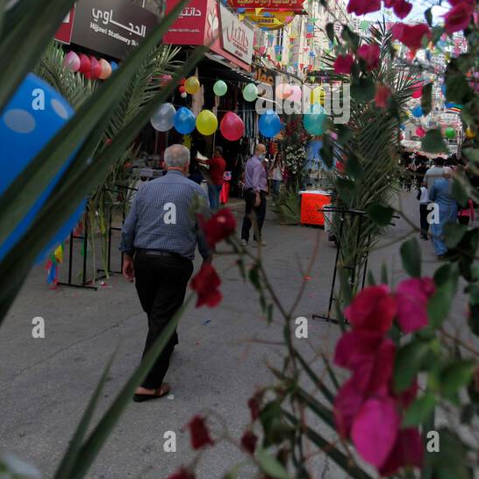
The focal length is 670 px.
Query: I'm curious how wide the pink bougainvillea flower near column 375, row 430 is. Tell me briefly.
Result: Around 2.5 cm across.
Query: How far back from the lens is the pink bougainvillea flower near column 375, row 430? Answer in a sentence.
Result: The pink bougainvillea flower near column 375, row 430 sits about 37.2 cm away.
